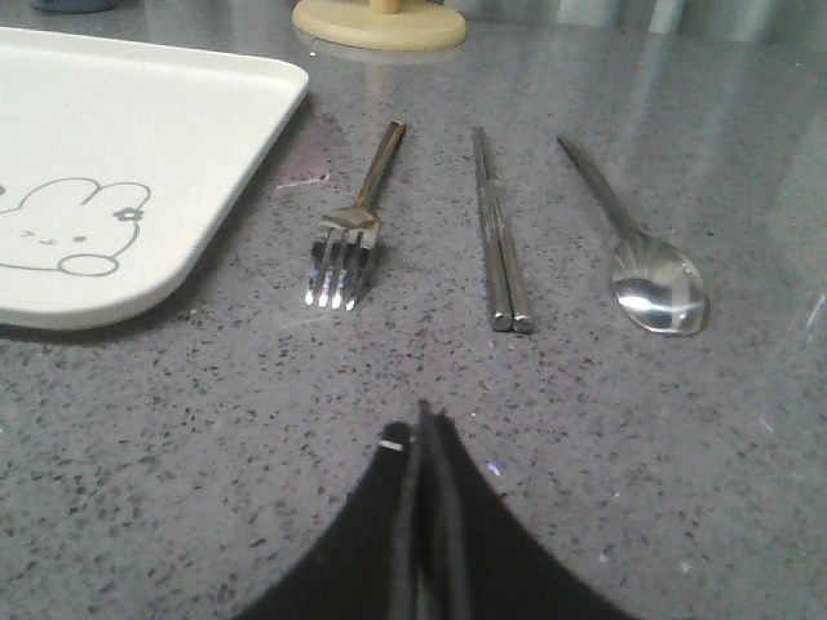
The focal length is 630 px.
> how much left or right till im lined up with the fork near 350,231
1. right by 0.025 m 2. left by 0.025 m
2.
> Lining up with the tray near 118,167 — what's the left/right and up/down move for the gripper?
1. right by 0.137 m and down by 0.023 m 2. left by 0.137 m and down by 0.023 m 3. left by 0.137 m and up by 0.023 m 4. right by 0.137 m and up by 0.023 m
3.
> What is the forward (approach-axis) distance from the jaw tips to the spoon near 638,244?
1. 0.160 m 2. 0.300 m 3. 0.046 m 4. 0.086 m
1.
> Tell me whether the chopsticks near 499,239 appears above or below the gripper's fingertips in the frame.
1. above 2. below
1.
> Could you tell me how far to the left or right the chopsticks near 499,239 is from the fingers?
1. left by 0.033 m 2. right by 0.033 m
2.
